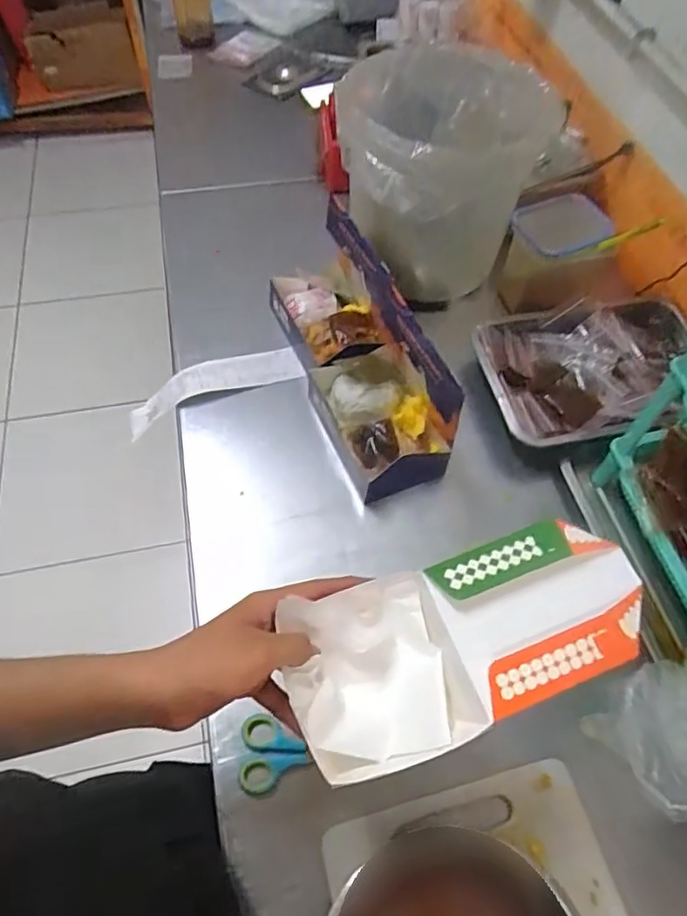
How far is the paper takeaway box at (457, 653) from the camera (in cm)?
39.8
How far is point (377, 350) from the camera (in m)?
0.647
